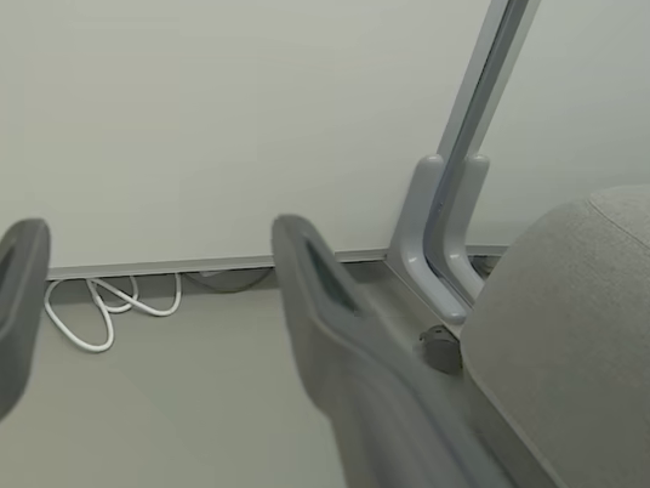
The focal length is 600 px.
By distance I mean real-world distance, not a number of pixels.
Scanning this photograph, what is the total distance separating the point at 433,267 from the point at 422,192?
145mm

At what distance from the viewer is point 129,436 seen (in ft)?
2.154

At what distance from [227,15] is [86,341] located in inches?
17.81

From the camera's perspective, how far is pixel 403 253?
3.174ft

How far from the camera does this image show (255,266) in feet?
2.879

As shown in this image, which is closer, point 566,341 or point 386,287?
point 566,341

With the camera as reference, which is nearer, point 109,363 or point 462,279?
point 109,363

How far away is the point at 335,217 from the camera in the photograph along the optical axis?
0.889 meters

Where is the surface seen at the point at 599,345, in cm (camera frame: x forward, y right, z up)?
(57.1, 22.5, -8.3)

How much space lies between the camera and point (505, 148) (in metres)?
0.951

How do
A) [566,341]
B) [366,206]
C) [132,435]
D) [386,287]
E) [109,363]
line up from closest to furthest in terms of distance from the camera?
[566,341] < [132,435] < [109,363] < [366,206] < [386,287]

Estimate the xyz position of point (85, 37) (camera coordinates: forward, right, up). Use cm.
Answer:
(58.5, -25.1, 22.3)

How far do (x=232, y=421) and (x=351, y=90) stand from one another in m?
0.435

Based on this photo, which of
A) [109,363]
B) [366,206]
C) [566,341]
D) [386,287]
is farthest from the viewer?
[386,287]

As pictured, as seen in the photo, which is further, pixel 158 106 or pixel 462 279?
pixel 462 279

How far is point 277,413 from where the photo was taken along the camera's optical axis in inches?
29.37

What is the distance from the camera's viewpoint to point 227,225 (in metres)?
0.814

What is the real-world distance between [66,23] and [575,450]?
0.632 m

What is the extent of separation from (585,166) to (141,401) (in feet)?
2.534

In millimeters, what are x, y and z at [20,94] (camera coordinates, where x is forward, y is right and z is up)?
(588, -329, 164)

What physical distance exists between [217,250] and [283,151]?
0.560ft

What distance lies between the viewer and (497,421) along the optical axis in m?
0.690

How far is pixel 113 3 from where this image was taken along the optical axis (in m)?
0.579
